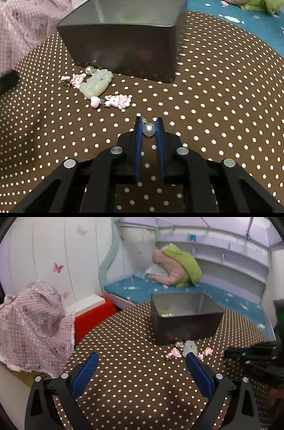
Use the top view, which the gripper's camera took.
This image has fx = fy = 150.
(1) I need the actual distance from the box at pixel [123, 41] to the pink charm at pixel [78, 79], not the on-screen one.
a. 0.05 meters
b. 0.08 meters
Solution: b
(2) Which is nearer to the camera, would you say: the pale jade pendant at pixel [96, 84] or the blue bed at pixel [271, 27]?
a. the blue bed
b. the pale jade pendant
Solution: b
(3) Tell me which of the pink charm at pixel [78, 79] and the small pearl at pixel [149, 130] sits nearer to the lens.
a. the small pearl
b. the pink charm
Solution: a
